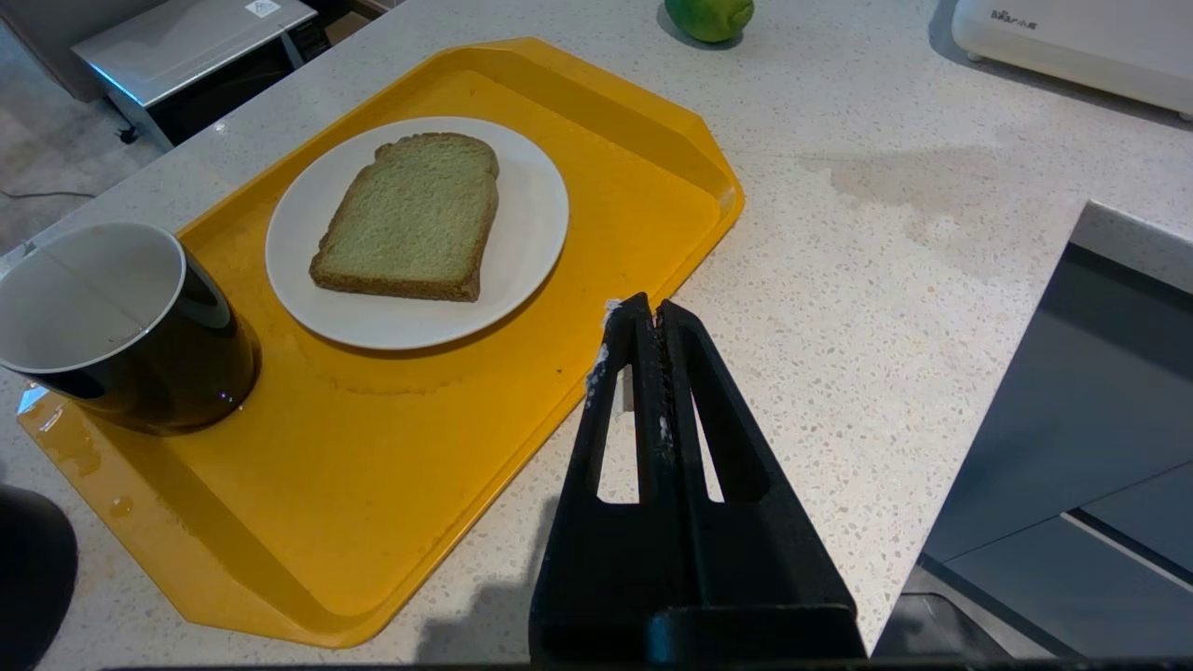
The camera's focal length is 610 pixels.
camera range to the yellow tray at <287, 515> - 326 mm.
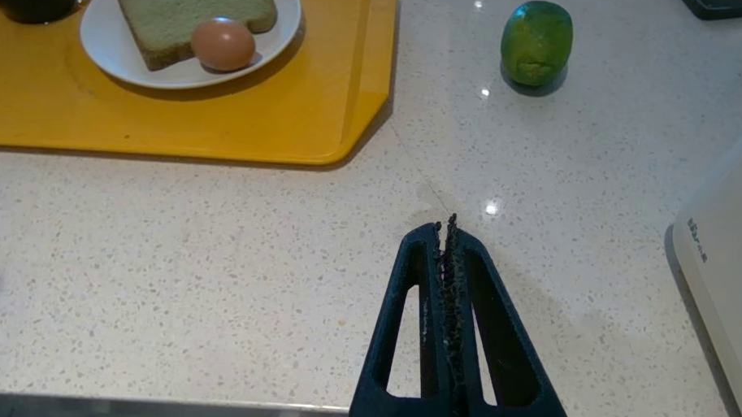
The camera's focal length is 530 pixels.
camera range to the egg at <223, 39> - 442 mm.
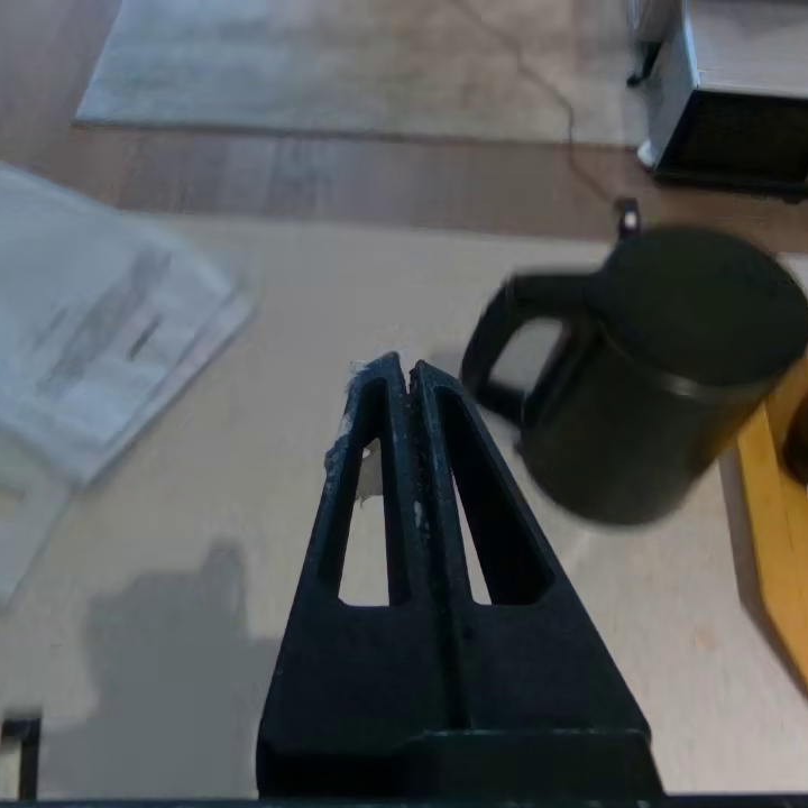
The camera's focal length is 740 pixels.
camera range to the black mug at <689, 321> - 401 mm.
